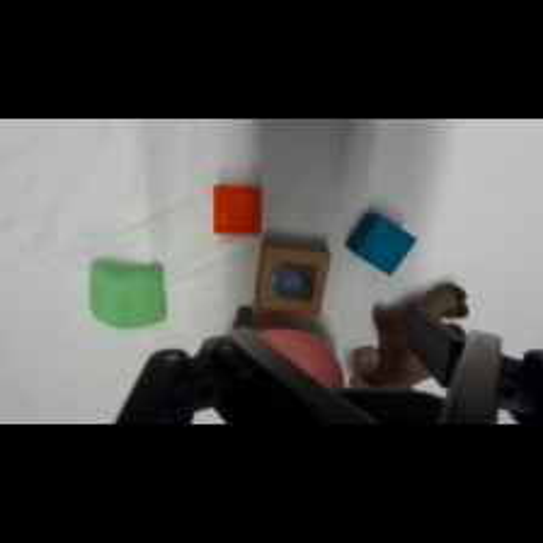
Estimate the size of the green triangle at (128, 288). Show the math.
Physical size ≈ 8.8 cm
Edge pixels: (128, 263), (128, 328)
Size in the image = 328 - 263 = 65 px
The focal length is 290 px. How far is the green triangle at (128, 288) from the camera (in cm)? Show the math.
Distance from the camera = focal length × physical size / size in the image = 290 × 8.8 / 65 = 39.3 cm
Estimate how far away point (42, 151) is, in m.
0.367
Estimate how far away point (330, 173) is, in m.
0.383
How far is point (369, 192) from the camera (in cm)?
39.1
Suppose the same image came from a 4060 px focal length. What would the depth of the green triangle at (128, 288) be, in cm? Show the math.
Distance from the camera = focal length × physical size / size in the image = 4060 × 8.8 / 65 = 549.7 cm
